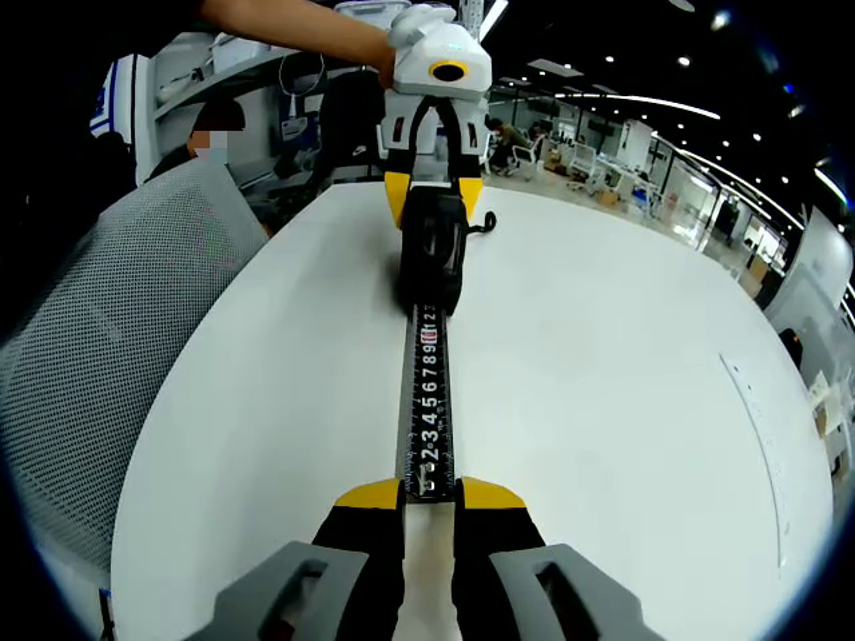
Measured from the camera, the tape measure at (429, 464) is 11.9 centimetres away.
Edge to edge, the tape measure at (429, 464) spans 2.1 centimetres.
